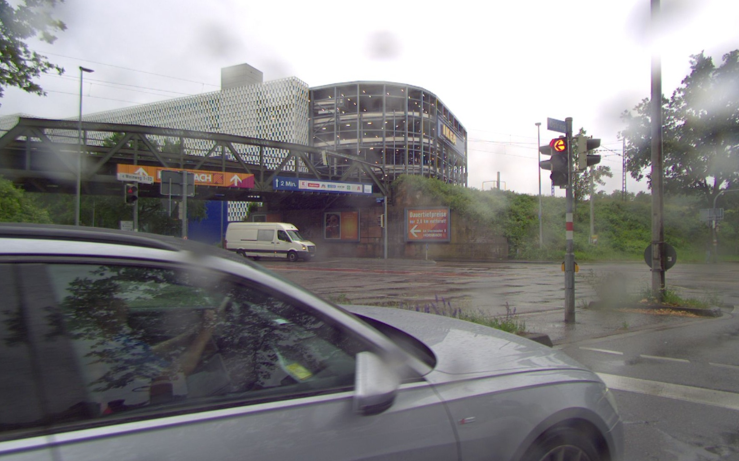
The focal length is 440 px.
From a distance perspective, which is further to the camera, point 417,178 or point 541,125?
point 417,178

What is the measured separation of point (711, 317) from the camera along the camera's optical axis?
26.9 ft

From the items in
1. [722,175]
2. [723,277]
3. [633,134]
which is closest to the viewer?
[723,277]

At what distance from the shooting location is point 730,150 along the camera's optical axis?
4539 cm

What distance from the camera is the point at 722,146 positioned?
51156 millimetres

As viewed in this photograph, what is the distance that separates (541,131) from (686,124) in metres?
52.4

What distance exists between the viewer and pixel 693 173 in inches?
2122

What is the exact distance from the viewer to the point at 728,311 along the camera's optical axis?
873 centimetres

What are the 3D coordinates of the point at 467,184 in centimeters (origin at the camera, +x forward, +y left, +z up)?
(4371, -966, 437)

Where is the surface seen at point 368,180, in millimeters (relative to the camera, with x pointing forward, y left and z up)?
(38377, 147, 4195)

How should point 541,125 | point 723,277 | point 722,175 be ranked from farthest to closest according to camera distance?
point 722,175, point 723,277, point 541,125

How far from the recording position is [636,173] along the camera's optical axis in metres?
52.7

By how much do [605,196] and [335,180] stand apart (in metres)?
37.8

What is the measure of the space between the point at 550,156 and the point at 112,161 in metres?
29.9

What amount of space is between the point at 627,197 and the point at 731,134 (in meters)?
13.7

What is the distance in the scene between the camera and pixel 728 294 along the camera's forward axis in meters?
11.3

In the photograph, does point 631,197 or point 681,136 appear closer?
point 681,136

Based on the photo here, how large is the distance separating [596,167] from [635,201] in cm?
1928

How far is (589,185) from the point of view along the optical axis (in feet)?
123

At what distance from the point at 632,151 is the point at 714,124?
28.2ft

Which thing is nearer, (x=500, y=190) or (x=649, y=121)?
(x=649, y=121)

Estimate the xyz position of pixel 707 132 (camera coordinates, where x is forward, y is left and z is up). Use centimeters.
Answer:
(4778, -3599, 1003)

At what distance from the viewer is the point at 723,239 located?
53571 mm
